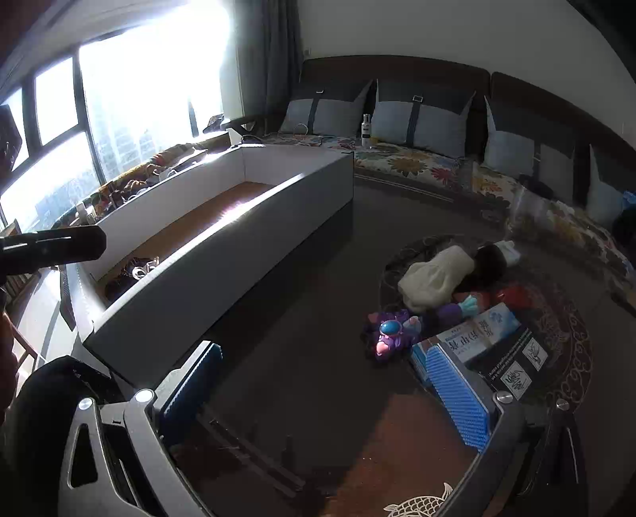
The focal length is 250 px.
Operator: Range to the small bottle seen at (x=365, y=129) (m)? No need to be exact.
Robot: around 1.00 m
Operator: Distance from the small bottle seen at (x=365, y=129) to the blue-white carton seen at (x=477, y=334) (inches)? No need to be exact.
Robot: around 43 in
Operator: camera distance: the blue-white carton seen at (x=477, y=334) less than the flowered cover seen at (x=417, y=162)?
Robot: yes
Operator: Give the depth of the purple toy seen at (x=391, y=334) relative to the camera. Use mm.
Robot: around 225 mm
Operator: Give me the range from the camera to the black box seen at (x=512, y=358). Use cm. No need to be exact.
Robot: around 17 cm
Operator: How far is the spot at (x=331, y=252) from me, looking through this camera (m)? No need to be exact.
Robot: around 0.36 m
